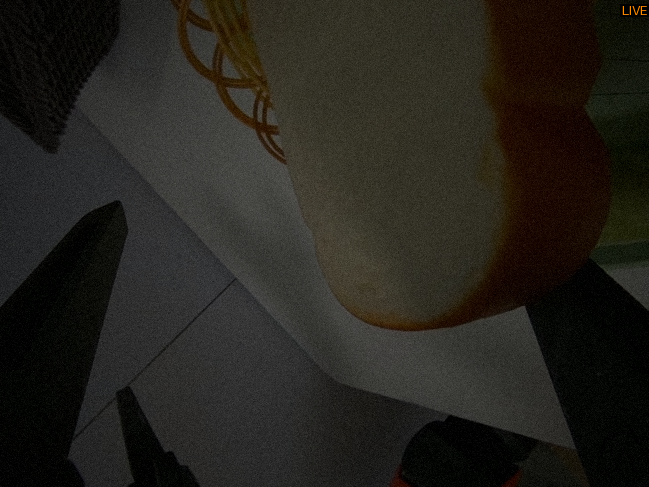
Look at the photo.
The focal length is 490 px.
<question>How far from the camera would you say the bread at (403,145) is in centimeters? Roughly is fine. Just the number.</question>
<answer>11</answer>
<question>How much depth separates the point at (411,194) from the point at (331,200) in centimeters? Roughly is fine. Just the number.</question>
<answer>4</answer>
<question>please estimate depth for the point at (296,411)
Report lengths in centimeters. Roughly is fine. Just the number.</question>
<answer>69</answer>
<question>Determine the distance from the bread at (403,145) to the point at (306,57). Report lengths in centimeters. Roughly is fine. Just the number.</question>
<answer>5</answer>
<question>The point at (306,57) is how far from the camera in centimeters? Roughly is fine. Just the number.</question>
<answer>15</answer>
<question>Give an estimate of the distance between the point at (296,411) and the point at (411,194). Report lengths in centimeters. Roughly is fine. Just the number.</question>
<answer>63</answer>
